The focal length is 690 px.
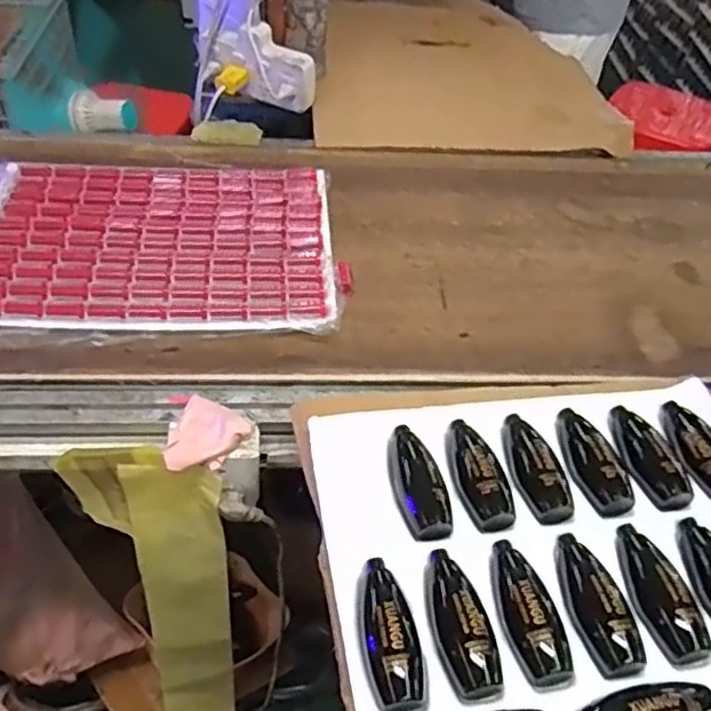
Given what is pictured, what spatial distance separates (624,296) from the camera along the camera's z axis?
0.874 meters

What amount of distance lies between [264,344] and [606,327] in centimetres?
40.2

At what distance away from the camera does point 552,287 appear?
877mm

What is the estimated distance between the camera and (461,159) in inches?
41.50

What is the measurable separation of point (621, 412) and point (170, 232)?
0.546 metres

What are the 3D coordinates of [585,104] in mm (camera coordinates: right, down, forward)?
(379, -412, 1188)

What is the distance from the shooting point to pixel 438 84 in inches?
47.00

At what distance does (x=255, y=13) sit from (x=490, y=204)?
0.449 m

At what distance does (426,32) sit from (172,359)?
91.9 cm

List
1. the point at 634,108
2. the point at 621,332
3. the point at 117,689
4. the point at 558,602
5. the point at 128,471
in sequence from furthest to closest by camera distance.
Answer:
1. the point at 634,108
2. the point at 117,689
3. the point at 621,332
4. the point at 128,471
5. the point at 558,602

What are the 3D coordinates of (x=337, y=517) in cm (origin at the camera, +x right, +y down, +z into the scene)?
(-1.4, 12.5, 52.9)

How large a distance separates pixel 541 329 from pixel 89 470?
0.523 m

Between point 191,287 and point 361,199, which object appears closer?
point 191,287

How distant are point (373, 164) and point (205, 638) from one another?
684 millimetres

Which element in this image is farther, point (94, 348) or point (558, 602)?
point (94, 348)

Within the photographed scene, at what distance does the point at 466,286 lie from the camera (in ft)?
2.826

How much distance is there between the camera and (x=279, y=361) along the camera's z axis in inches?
28.64

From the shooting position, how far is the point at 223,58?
107.9cm

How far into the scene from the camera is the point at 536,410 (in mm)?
622

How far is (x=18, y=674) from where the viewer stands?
0.922 m

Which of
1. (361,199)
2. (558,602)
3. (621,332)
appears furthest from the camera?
(361,199)

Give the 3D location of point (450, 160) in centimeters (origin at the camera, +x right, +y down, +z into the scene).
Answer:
(13.9, -28.6, 104.7)
